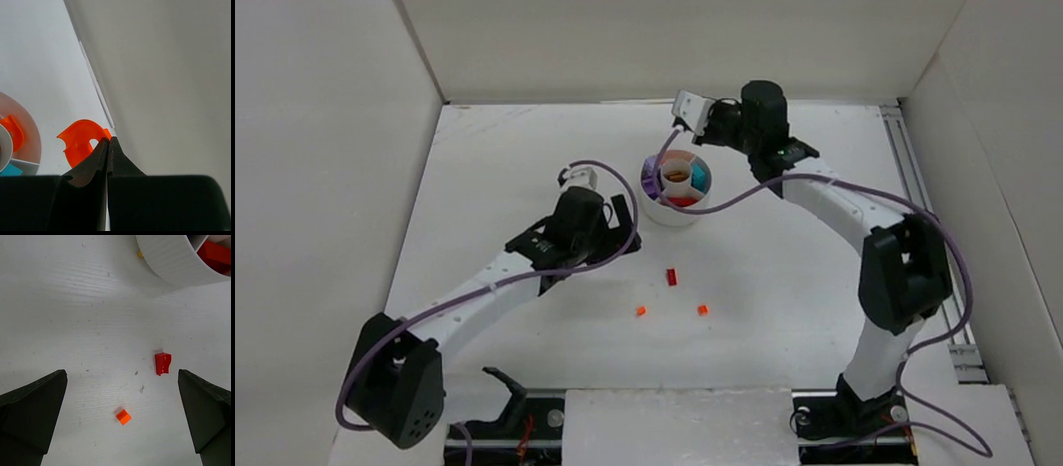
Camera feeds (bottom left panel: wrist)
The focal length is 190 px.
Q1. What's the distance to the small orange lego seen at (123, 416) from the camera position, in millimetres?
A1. Roughly 261 mm

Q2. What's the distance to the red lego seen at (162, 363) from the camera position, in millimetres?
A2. Roughly 270 mm

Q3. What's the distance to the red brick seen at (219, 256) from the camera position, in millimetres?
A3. Roughly 199 mm

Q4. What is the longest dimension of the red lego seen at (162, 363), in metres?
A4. Roughly 0.031 m

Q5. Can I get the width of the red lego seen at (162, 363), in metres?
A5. Roughly 0.022 m

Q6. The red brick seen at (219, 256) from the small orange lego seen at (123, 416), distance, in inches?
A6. Roughly 8.9 in

